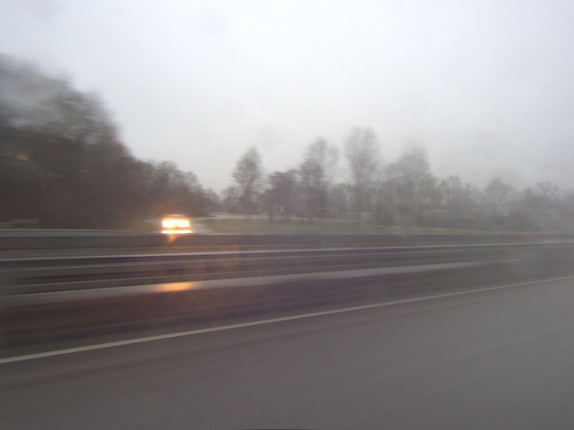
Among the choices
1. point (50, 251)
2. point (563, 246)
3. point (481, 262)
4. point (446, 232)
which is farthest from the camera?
point (563, 246)

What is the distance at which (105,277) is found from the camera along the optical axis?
16.4ft

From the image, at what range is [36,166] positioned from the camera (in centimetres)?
2265

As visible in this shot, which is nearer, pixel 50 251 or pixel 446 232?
pixel 50 251

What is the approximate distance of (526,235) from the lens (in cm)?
1190

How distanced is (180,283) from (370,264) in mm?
4146

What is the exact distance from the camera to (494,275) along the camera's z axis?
9.69 meters

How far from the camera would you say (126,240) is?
5308mm

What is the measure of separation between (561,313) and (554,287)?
2.69 metres

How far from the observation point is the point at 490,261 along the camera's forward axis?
11.0 m

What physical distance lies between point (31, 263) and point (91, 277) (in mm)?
1103

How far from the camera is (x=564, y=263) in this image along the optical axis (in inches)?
477

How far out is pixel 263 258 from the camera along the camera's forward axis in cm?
645

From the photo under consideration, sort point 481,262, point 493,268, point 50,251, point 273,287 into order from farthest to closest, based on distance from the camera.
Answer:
point 481,262
point 493,268
point 273,287
point 50,251

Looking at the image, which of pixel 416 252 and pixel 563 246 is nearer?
pixel 416 252

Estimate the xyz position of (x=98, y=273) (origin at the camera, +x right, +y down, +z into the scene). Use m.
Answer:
(-2.69, 0.79, 4.97)

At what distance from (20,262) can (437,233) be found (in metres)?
8.89

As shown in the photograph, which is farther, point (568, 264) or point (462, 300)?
point (568, 264)

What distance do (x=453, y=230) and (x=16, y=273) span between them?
31.6 ft

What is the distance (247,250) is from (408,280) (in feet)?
12.5

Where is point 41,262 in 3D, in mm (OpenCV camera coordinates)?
(-3645, 672, 5162)

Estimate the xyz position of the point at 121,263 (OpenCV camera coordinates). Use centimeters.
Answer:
(-258, 72, 545)

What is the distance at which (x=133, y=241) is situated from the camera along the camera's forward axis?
5322 mm
